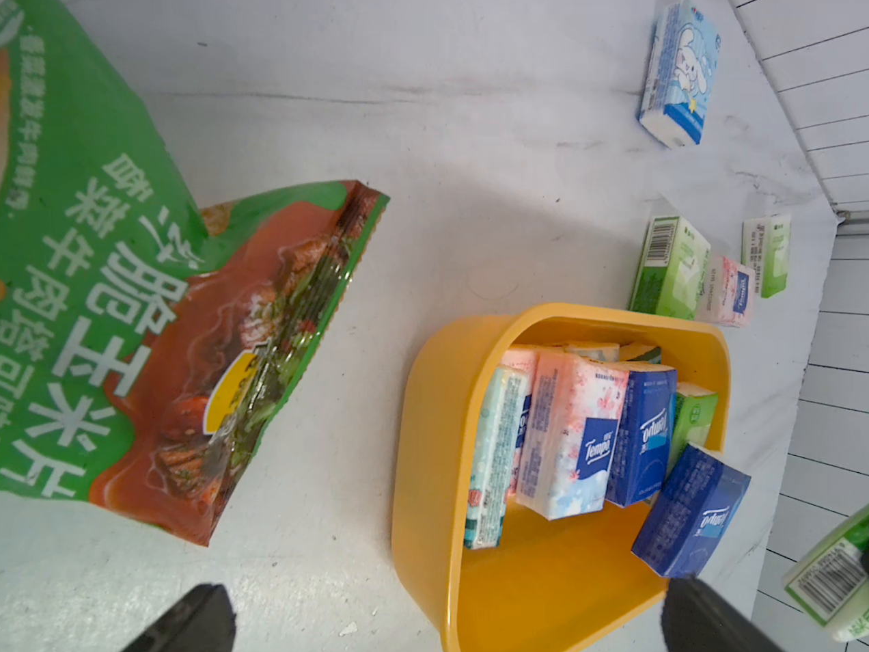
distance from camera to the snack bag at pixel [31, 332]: 10.3 cm
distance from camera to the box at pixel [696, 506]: 26.9 cm
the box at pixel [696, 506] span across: 4.6 cm
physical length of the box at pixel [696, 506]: 7.3 cm
